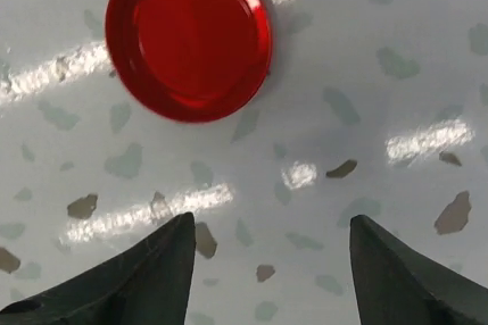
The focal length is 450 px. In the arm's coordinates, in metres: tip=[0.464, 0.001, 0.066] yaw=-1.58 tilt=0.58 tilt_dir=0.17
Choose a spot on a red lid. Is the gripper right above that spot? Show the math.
Red lid: at (187, 23)
Where the gripper would land: (286, 175)
Gap right in the image ≈ -0.040 m
Gap up in the image ≈ 0.065 m
Image right, in the arm's axes = (cos(yaw), sin(yaw)) = (cos(-1.58), sin(-1.58)) = (-0.009, -1.000)
Image up, in the arm's axes = (-sin(yaw), cos(yaw)) = (1.000, -0.009)
Move = gap right · image right + gap up · image up = -0.040 · (-0.009, -1.000) + 0.065 · (1.000, -0.009) = (0.065, 0.039) m
Target = tip + move = (0.464, 0.001) + (0.065, 0.039) = (0.529, 0.040) m
Length of the move = √(0.065² + 0.039²) = 0.076 m
Lined up (within 0.02 m)? 0.076 ≥ 0.02, so no
